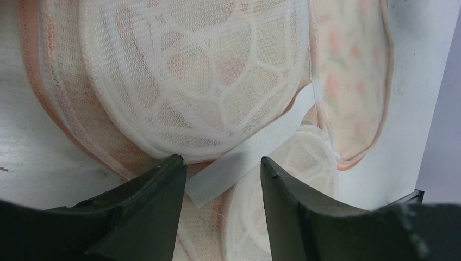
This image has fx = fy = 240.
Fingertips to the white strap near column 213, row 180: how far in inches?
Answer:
1.2
